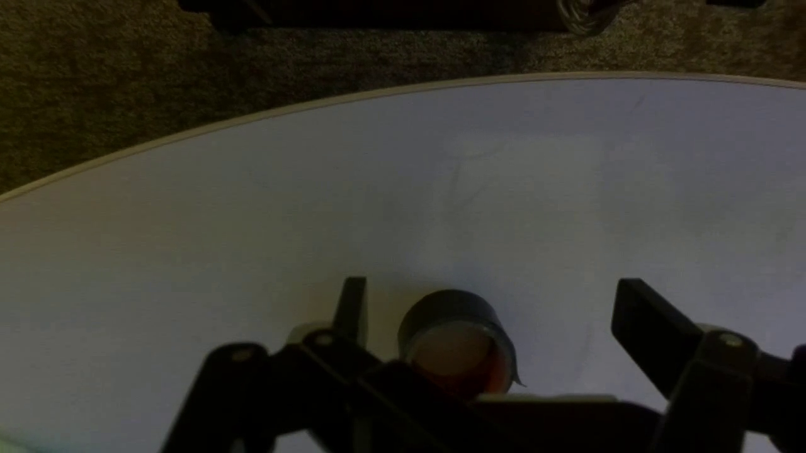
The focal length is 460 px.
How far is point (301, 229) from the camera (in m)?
0.194
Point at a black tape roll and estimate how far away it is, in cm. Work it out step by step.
Location: (449, 323)
Edge pixels: (400, 354), (507, 335)
Apparent span = sqrt((507 - 400)^2 + (354 - 335)^2) = 109 px
Actual span ≈ 4.4 cm
Depth = focal length * actual span / apparent span = 460 * 4.4 / 109 = 18.6 cm
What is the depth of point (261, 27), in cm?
87.2
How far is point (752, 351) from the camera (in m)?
0.111
